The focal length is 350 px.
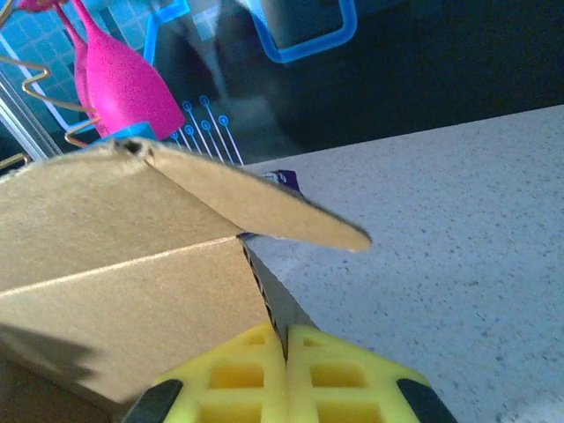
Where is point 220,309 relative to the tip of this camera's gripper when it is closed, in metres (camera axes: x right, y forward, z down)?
(-0.021, 0.015, -0.005)

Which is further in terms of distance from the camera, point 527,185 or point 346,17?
point 346,17

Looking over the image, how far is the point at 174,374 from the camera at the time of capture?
0.216 feet

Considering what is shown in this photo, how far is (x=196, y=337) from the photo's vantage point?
0.123m

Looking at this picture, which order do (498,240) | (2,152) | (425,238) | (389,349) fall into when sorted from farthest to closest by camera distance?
(2,152), (425,238), (498,240), (389,349)

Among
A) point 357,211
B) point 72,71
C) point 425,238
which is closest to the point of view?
point 425,238

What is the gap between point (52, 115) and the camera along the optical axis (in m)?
0.675

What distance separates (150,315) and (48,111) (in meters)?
0.732

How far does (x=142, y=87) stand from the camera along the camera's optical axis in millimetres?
355

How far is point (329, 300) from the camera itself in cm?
29.2

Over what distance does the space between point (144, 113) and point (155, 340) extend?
28.9cm

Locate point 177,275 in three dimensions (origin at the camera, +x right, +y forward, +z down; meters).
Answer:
(-0.031, 0.100, 0.017)

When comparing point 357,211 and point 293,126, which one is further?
point 293,126

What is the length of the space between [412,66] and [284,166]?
0.227 m

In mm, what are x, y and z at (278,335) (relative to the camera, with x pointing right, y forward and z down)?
(-1, 82, 29)

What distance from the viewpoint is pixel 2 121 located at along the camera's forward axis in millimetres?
667

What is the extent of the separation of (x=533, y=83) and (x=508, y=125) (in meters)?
0.056

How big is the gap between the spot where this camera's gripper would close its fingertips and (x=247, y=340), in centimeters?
1.7

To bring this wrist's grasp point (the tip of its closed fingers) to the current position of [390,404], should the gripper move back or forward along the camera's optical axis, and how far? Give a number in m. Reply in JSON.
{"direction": "back", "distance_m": 0.037}

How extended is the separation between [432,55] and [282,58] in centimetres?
19.6

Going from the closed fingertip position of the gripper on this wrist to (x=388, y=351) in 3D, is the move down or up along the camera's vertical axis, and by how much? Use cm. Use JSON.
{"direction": "down", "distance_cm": 6.0}

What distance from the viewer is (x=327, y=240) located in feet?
0.242

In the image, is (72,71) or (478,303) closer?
(478,303)

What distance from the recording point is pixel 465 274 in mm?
266

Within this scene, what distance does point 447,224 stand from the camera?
0.316 meters

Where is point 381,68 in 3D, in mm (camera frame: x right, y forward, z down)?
(128, 450, -193)

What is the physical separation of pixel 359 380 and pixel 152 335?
0.089 meters
